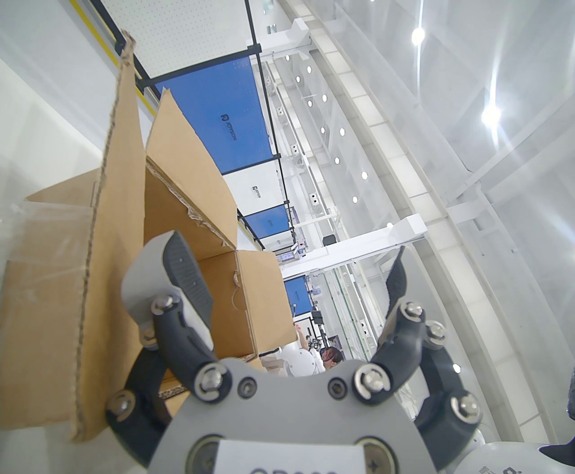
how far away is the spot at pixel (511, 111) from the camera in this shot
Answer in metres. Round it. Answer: 3.1
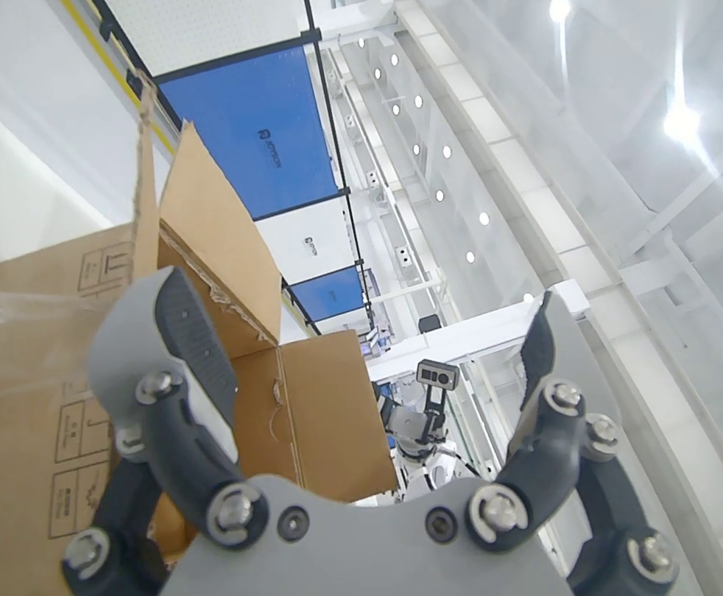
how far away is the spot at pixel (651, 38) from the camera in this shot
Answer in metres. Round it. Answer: 3.5
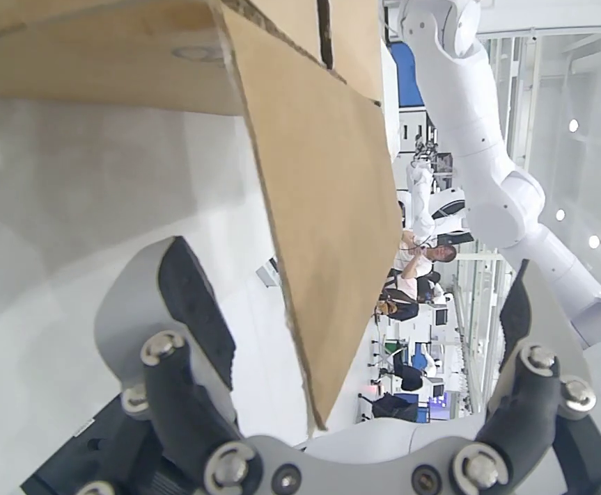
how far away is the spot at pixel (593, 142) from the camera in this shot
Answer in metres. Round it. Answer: 4.7
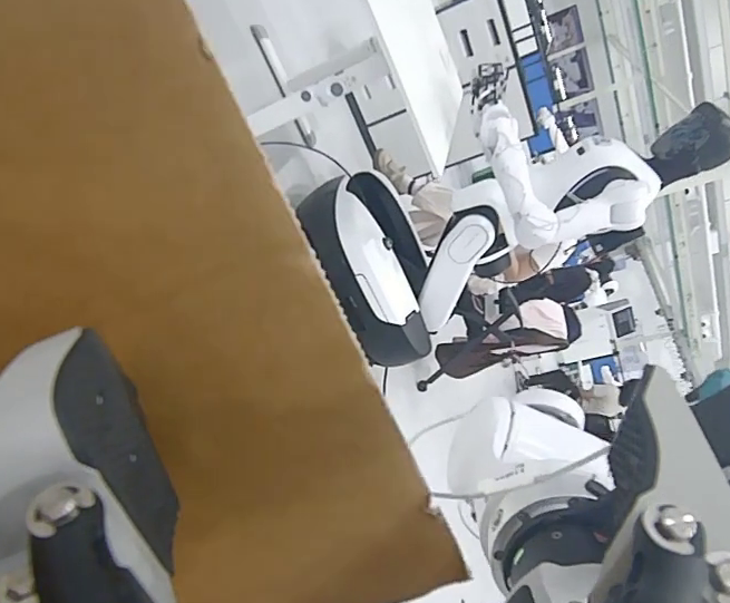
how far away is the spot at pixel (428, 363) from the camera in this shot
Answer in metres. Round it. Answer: 2.8
